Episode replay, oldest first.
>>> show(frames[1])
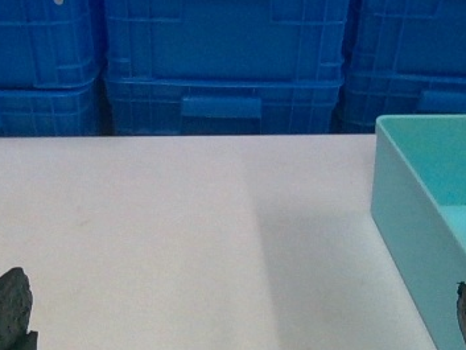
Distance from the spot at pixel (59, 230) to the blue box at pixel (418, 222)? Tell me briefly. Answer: Roughly 31.4 centimeters in a straight line.
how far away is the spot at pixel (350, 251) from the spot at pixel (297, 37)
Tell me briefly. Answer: Somewhere around 28.7 centimeters.
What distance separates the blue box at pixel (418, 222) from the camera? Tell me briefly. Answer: About 40.5 centimeters.
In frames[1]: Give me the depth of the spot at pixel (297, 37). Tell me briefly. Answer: Depth: 64.5 centimeters.
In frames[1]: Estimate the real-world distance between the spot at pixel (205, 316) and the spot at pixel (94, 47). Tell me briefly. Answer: Just about 38.3 centimeters.
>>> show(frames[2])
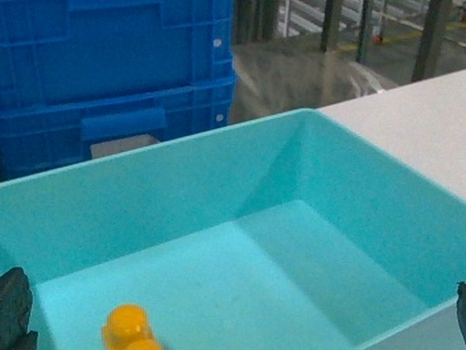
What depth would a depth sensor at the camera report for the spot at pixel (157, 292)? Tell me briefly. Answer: 42.6 centimeters from the camera.
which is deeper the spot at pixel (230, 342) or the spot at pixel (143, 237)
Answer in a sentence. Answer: The spot at pixel (143, 237) is the farther one.
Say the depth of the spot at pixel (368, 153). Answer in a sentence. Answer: I'd estimate 44.2 centimeters.
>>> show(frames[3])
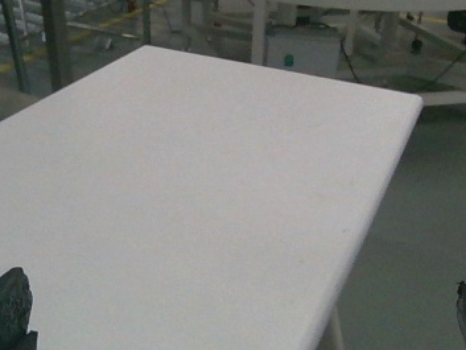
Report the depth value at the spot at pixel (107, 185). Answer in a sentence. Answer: It's roughly 57.6 centimeters from the lens.
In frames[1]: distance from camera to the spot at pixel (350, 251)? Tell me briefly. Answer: 48.1 centimeters, roughly.
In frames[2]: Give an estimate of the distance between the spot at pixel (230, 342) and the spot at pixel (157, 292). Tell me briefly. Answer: Best guess: 7.4 centimeters.
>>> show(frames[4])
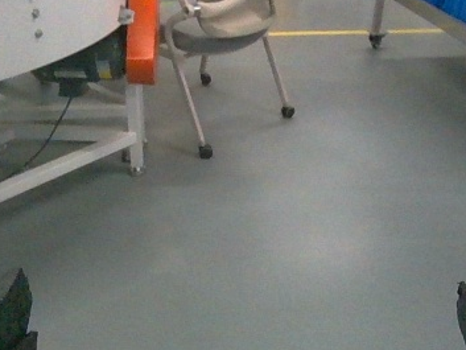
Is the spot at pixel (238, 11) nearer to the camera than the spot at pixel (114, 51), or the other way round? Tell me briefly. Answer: the spot at pixel (114, 51)
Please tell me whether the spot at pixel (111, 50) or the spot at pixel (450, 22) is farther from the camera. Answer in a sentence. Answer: My answer is the spot at pixel (450, 22).
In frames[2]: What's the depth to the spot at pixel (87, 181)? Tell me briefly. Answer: 41.0 centimeters.
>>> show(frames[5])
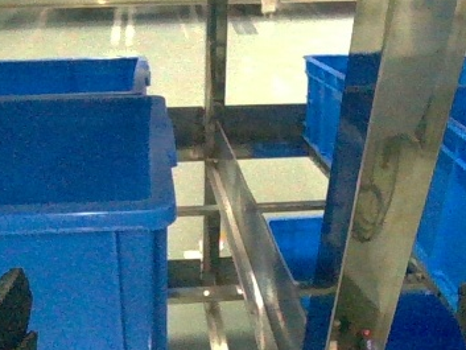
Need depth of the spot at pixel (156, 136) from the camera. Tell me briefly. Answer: Somewhere near 50.3 centimeters.
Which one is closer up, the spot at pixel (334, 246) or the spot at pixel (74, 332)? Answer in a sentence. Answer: The spot at pixel (334, 246) is closest.
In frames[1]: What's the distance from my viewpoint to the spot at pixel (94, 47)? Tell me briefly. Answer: Depth: 64.5 centimeters.
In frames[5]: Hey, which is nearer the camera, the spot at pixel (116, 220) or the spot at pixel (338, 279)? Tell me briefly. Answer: The spot at pixel (338, 279), I think.
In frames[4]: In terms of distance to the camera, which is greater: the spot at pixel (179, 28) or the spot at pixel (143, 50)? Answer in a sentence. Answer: The spot at pixel (179, 28) is the farther one.
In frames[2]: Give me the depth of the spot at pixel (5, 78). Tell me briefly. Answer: 56.9 centimeters or so.
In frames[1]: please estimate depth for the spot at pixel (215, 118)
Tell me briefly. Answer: 69.0 centimeters, roughly.
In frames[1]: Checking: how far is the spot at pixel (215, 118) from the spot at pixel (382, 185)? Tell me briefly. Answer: Estimated: 27.1 centimeters.
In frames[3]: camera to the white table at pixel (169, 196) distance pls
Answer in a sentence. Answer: The depth is 56.3 centimeters.
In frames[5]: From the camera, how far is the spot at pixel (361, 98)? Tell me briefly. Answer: Roughly 24.4 centimeters.
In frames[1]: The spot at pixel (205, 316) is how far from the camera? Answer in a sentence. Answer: I'd say 41.3 centimeters.
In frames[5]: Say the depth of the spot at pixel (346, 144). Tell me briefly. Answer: 26.5 centimeters or so.
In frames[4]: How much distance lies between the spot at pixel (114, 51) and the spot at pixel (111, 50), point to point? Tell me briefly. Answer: Looks like 0.8 centimeters.
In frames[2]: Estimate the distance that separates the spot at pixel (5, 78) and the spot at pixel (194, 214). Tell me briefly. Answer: 27.1 centimeters or so.
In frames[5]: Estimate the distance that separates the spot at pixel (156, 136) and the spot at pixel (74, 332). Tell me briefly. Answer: roughly 19.4 centimeters
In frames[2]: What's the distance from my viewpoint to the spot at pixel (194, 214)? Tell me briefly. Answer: 48.0 centimeters, roughly.
